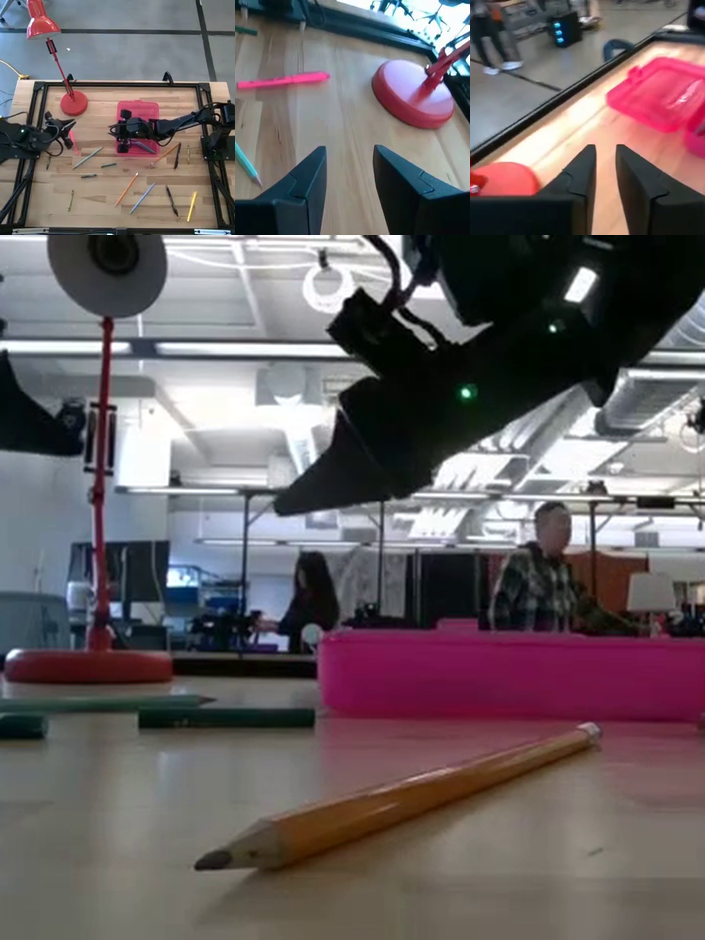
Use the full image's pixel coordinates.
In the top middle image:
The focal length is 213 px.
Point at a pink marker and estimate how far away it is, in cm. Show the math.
Pixel: (283, 80)
Edges: (237, 85), (329, 75)
Size in pixels = √((329 − 237)² + (85 − 75)²) = 93 px
True size ≈ 13.4 cm
Distance = focal length × true size / size in pixels = 213 × 13.4 / 93 = 30.7 cm
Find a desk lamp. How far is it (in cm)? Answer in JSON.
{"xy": [413, 101], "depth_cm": 32.7}
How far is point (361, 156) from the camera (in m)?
0.27
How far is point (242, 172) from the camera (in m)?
0.21
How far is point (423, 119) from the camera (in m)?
0.32
